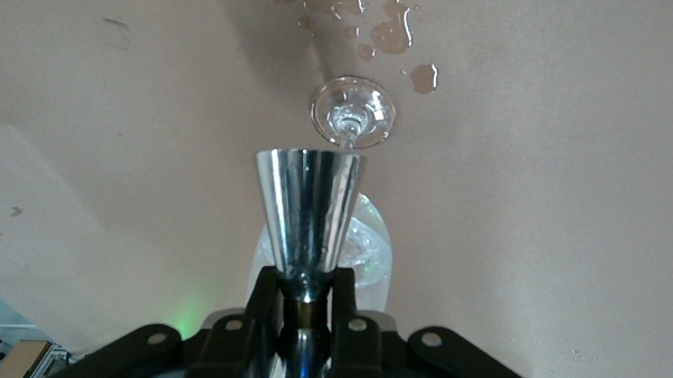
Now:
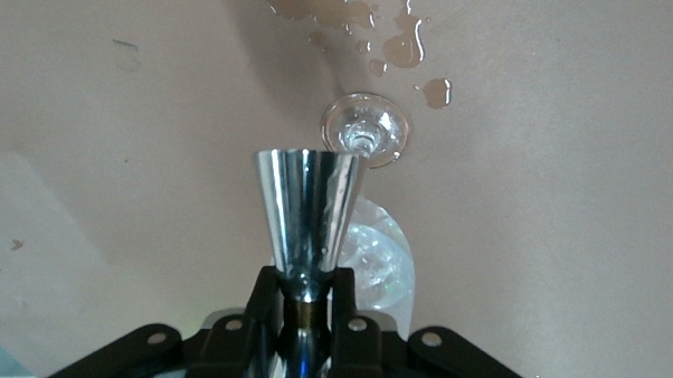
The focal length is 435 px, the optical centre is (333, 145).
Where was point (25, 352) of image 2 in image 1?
[29, 309]
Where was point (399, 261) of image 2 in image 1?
[378, 245]
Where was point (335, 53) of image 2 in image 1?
[324, 37]
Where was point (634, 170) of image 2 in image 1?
[611, 156]
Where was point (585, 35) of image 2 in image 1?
[570, 27]
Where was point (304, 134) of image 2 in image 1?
[294, 115]
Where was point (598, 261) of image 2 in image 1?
[573, 238]
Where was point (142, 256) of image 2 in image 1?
[138, 224]
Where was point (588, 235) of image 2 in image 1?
[565, 215]
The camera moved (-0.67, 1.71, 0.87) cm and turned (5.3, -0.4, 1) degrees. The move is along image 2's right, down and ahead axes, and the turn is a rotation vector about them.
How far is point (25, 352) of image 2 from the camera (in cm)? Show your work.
Same point in image 1: (29, 309)
Lens distortion: small
Without the rotation = (29, 309) rotated by (-5.3, 0.4, -1) degrees = (24, 361)
Parallax in y = 361 - 352 = 9 px, too small to triangulate
Estimated depth ≈ 67.0 cm
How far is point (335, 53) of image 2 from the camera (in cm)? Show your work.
Same point in image 1: (324, 37)
Lens distortion: small
Without the rotation = (324, 37) rotated by (-5.3, 0.4, -1) degrees = (326, 79)
Parallax in y = 79 - 53 = 26 px
Pixels from centre = 79 - 145 = -66 px
Depth = (focal length * move down - pixels from centre * move ahead) / parallax = (435 * 1.71 - (-66) * 0.87) / 26 = (743.85 - (-57.42)) / 26 = 801.27 / 26 = 30.8 cm
